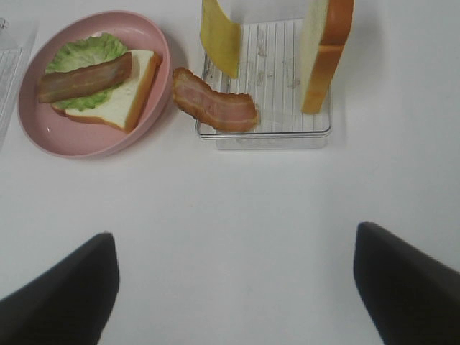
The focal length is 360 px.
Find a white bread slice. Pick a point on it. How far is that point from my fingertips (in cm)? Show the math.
Where the fingertips would meet: pixel (230, 252), depth ≈ 12.0 cm
White bread slice: pixel (120, 111), depth ≈ 42.1 cm
Forward = object depth - fingertip depth = 42.1 - 12.0 = 30.1 cm
Right of the fingertips ≈ -12.8 cm
Down from the fingertips ≈ -8.7 cm
Straight-line distance = √(forward² + right² + down²) = √(30.1² + (-12.8)² + (-8.7)²) = 33.8 cm
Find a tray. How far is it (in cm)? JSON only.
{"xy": [269, 77], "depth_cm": 42.3}
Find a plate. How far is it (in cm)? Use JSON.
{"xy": [62, 136], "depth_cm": 45.2}
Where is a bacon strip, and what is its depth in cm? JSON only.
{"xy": [227, 111], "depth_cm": 39.8}
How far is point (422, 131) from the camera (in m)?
0.361
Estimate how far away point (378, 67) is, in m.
0.397
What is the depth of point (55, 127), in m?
0.459
